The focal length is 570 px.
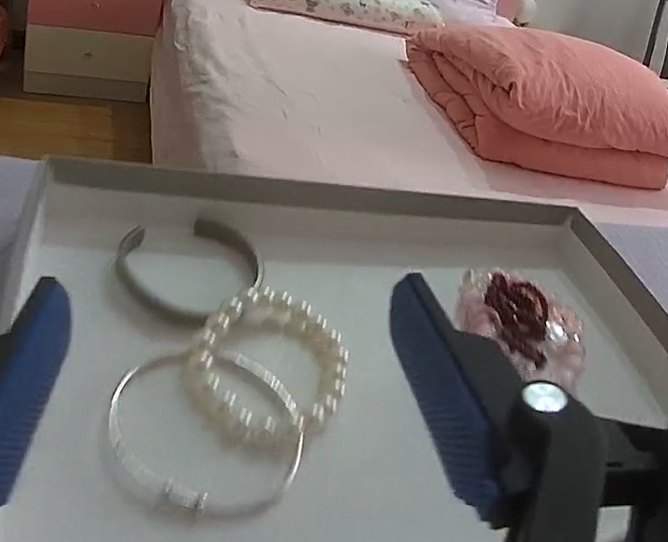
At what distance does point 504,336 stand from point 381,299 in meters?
0.065

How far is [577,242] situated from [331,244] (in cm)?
17.4

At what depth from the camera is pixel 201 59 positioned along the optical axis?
1.208 m

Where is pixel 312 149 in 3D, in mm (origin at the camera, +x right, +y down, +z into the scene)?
(-39, -222, 1030)

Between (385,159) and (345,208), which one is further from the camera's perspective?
(385,159)

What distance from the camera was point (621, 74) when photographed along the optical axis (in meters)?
1.256

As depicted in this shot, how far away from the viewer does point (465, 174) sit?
1150 millimetres

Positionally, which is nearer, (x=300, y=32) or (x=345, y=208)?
(x=345, y=208)

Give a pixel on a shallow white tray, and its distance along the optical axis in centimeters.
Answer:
[327,197], 29.4 centimeters

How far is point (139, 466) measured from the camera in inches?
7.09

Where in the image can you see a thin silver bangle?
[201,435]

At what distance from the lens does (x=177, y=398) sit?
0.206 metres

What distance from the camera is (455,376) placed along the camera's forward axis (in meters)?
0.089

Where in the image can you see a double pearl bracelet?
(267,364)

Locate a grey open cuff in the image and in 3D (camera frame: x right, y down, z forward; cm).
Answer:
(183, 276), at (-6.7, 0.3, 25.3)

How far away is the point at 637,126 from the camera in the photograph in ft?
4.023

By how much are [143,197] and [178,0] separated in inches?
58.88

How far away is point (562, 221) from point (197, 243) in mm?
240

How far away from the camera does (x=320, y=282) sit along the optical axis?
28.3 cm

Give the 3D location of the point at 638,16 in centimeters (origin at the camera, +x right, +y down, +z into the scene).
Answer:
(177.4, -127.9, 264.4)

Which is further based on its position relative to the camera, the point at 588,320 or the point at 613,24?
the point at 613,24
